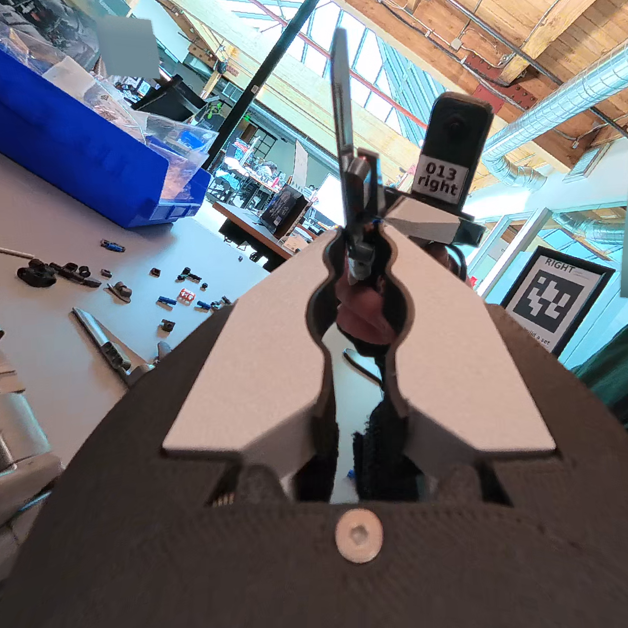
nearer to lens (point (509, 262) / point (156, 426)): Point (156, 426).
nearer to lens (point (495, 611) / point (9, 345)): Point (495, 611).
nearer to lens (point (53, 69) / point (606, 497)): Point (606, 497).
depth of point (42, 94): 447 millimetres.
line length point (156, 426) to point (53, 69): 566 millimetres.
